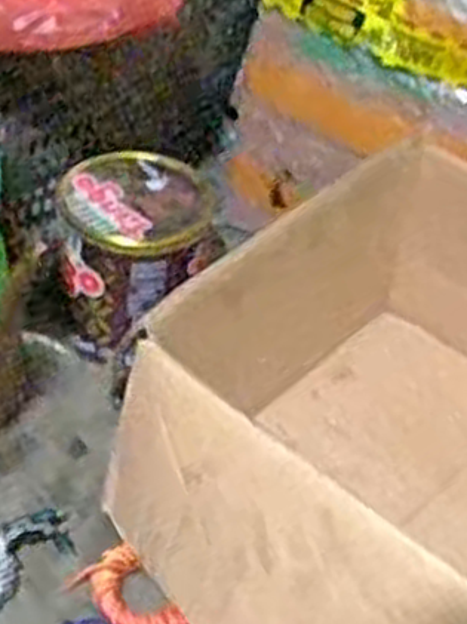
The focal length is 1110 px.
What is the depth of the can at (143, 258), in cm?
107.3
